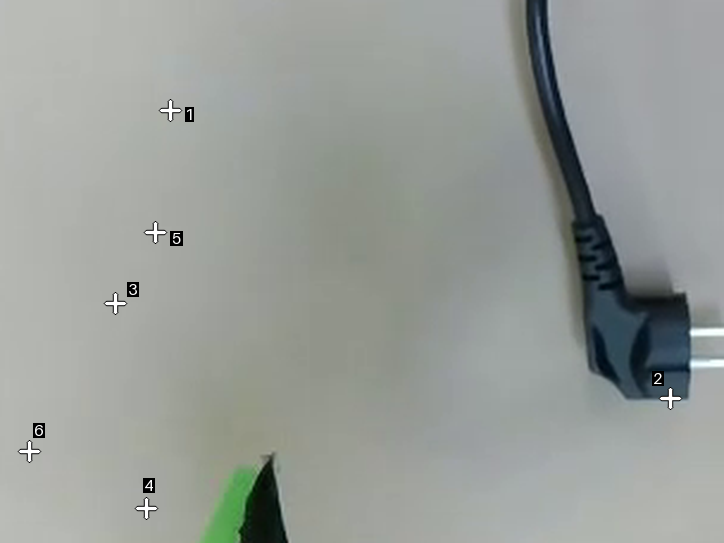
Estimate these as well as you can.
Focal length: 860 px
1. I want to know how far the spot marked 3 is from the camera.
about 28.7cm
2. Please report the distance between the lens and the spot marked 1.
about 27.7cm
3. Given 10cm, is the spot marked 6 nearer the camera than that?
nope
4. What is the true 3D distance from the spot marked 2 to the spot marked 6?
about 22.4cm
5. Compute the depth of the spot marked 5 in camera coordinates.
about 28.3cm
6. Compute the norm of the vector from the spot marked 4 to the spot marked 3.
about 7.5cm
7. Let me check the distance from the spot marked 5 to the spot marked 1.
about 4.0cm
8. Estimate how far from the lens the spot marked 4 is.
about 29.9cm
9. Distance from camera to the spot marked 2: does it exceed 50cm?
nope
